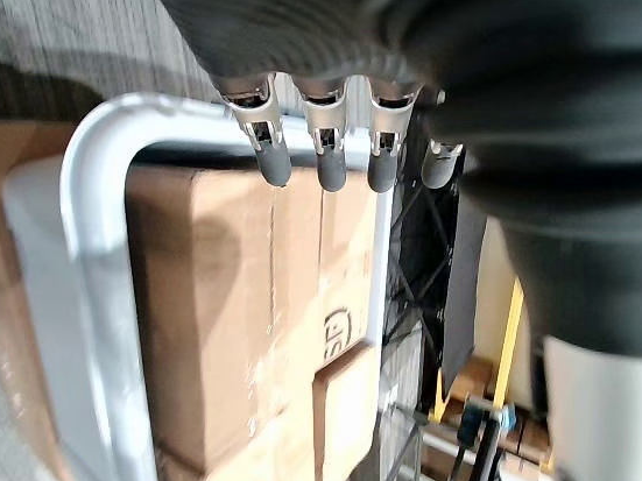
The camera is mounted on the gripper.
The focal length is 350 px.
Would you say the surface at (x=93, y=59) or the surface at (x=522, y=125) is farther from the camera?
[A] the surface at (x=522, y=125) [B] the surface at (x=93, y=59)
[B]

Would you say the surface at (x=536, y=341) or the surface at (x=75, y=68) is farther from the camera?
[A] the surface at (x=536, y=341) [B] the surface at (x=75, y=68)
[B]

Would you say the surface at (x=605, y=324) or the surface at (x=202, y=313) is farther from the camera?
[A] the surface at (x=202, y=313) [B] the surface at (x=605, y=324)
[A]

